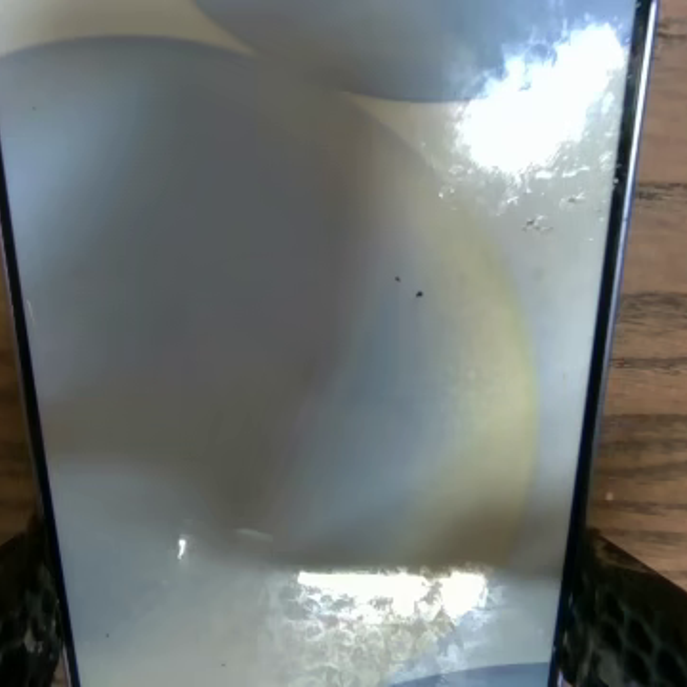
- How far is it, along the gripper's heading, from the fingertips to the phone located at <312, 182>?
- It's 5 millimeters.
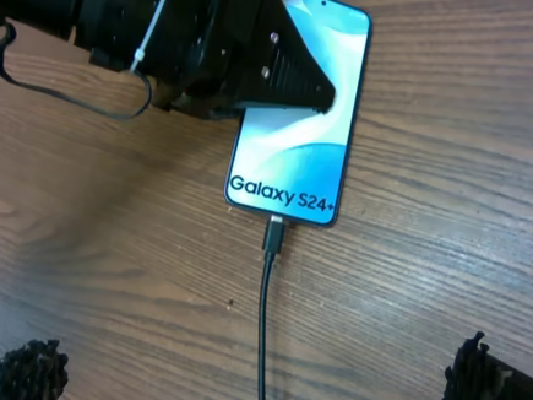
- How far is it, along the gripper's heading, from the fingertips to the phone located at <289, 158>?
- It's 195 millimeters.
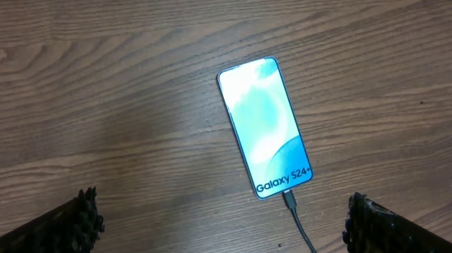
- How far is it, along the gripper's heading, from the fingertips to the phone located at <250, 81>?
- It's 230 millimeters.
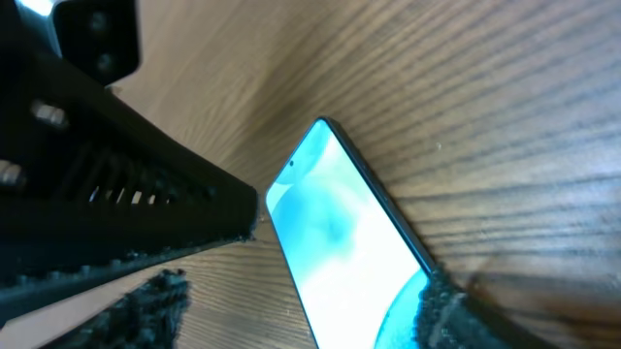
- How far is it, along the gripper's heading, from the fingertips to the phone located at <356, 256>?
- It's 45 millimeters.
